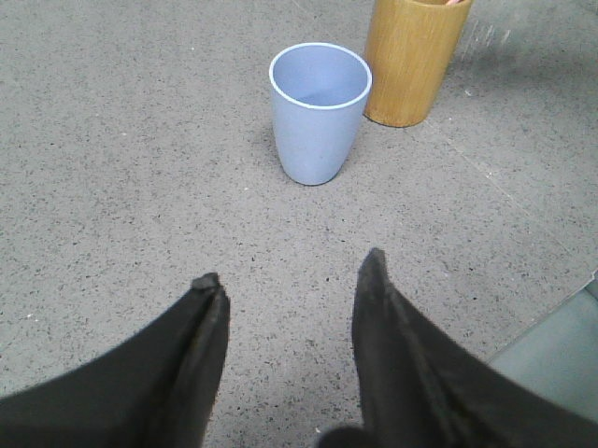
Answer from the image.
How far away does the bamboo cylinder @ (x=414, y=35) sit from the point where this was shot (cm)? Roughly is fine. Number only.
39
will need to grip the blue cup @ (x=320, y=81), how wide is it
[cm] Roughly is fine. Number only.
7
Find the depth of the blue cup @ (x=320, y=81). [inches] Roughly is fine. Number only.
16
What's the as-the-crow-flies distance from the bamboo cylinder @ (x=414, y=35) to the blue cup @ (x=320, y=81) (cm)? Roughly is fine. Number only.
9
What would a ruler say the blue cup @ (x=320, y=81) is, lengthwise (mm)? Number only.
118
